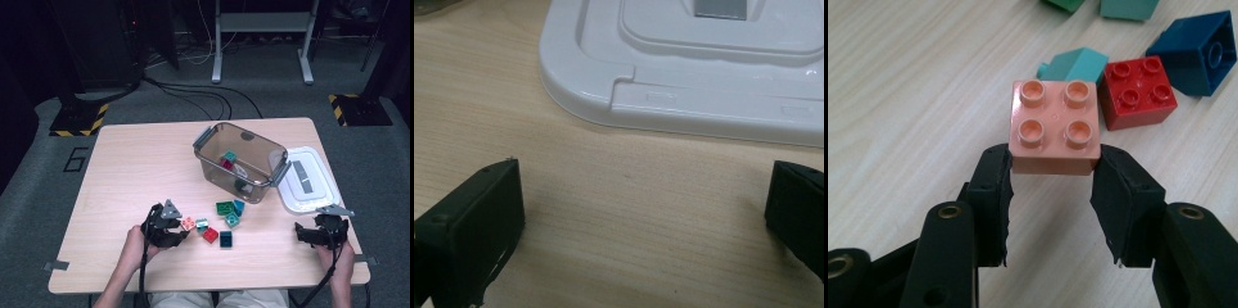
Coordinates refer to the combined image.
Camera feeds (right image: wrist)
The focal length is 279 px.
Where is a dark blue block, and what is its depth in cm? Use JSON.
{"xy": [1200, 51], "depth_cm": 13.6}
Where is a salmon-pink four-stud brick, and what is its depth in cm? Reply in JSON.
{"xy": [1052, 126], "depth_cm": 9.9}
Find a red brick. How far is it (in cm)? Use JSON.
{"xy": [1137, 92], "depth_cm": 13.7}
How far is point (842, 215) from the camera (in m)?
0.146
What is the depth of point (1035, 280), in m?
0.132
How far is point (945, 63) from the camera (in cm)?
17.4
